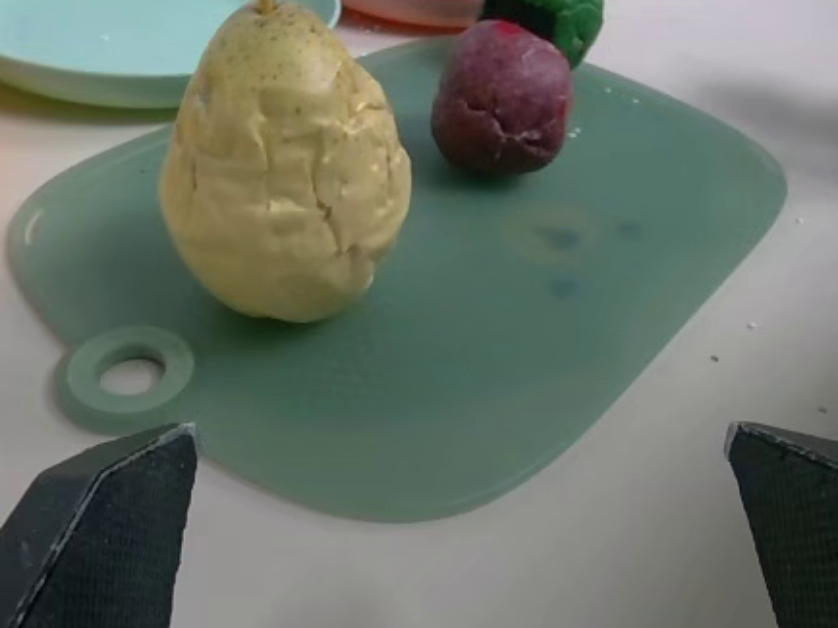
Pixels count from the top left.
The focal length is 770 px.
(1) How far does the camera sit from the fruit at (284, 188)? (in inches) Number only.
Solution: 7
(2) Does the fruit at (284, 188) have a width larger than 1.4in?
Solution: yes
